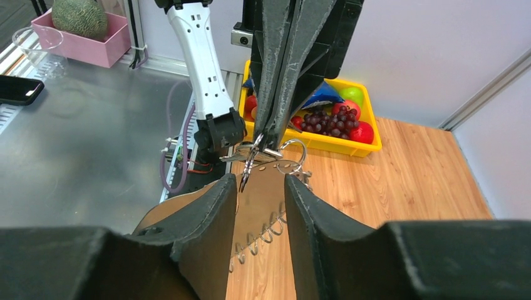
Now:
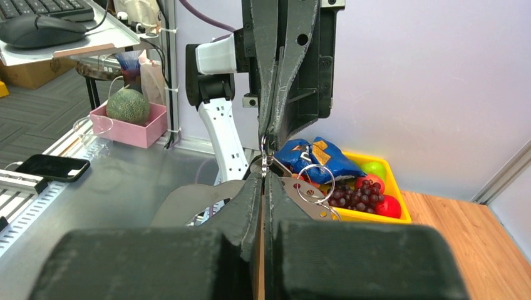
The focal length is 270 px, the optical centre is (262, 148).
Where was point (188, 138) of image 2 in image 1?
[156, 57]
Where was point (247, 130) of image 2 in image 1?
[221, 49]
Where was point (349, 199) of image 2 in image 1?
[325, 124]
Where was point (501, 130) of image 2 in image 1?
[482, 57]
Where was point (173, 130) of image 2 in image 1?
[138, 47]
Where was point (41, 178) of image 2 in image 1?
out of view
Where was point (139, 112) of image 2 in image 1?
[94, 23]
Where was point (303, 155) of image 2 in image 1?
hidden
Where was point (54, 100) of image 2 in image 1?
out of view
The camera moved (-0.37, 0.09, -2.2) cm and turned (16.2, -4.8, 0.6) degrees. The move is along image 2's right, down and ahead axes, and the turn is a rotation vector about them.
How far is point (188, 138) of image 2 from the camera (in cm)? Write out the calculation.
Match in image 1: (156, 57)
Lens distortion: small
With the camera's turn undone = (156, 57) rotated by (-16.2, 4.8, -0.6) degrees = (186, 139)
Shift in x = 186 − 188 = -2 px, too small to triangulate
Depth by eye ≈ 84.3 cm
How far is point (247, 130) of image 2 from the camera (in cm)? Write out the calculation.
Match in image 1: (221, 49)
Lens distortion: small
With the camera's turn undone = (221, 49) rotated by (-16.2, 4.8, -0.6) degrees = (245, 130)
Shift in x = 245 − 247 = -2 px, too small to triangulate
Depth by eye ≈ 82.9 cm
